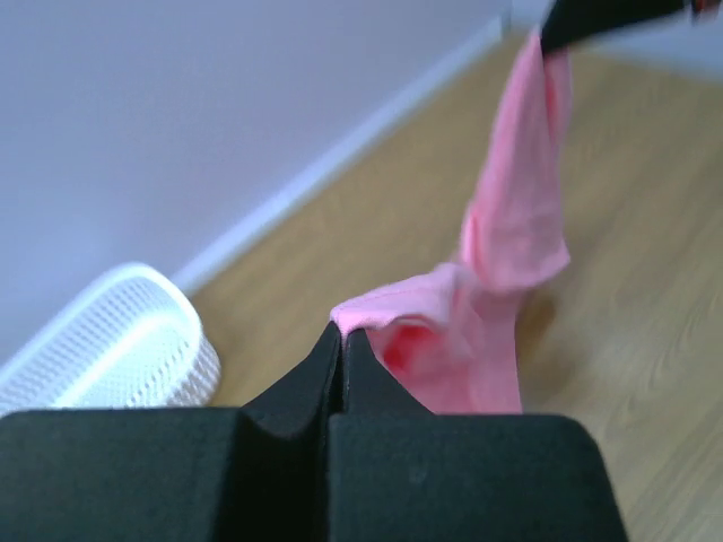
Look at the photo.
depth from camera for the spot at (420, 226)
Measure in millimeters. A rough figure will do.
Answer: 588
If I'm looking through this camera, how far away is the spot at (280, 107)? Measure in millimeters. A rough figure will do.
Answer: 645
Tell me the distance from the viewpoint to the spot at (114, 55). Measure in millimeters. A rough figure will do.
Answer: 487
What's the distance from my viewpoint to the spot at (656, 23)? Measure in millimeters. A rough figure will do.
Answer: 246
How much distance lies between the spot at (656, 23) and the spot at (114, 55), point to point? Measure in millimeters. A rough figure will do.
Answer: 515
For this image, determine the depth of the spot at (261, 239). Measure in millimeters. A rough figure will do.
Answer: 669
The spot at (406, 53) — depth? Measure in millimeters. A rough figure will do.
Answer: 727
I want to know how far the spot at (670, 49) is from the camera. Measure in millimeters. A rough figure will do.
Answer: 623
